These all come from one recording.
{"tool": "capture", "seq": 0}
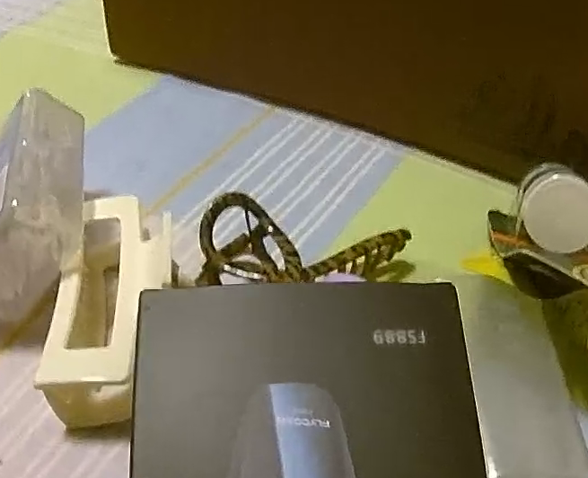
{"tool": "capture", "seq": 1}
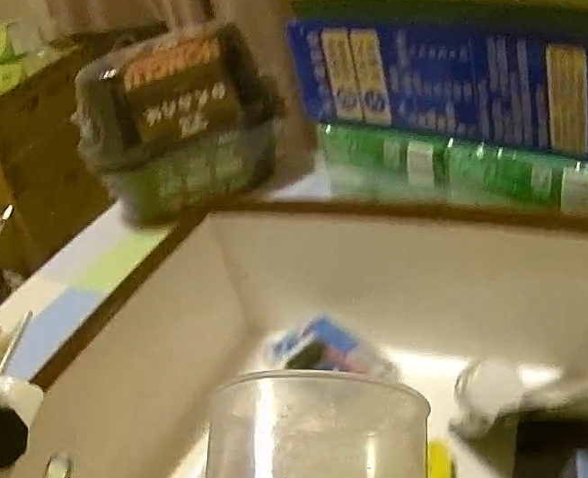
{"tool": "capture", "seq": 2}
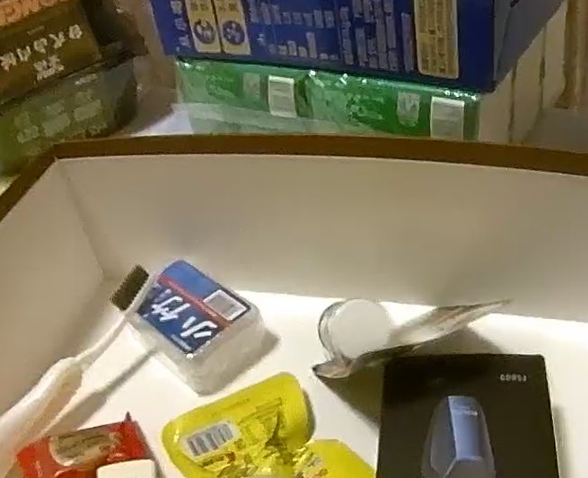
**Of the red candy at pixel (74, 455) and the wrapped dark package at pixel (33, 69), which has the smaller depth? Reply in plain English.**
Going with the red candy.

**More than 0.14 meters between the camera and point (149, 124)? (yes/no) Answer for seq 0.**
Yes.

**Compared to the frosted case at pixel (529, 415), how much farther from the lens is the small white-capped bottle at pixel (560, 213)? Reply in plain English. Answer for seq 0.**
Estimated 0.042 meters.

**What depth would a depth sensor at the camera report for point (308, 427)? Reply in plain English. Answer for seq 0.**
Close to 0.134 meters.

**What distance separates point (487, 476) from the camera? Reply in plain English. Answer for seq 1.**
Point (487, 476) sits about 0.327 meters away.

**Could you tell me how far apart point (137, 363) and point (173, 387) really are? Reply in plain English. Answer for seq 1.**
Close to 0.037 meters.

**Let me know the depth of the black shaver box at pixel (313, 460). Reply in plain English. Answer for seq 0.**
It's roughly 0.122 meters from the lens.

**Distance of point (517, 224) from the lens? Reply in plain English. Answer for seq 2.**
Around 0.325 meters.

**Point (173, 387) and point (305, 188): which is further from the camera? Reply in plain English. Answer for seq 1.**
Looks like point (305, 188).

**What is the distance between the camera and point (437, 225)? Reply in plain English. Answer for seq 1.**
Around 0.359 meters.

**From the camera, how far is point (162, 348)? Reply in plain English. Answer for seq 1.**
The camera is 0.394 meters from point (162, 348).

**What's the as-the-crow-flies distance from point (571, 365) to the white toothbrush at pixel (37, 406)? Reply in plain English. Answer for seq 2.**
Straight line: 0.290 meters.

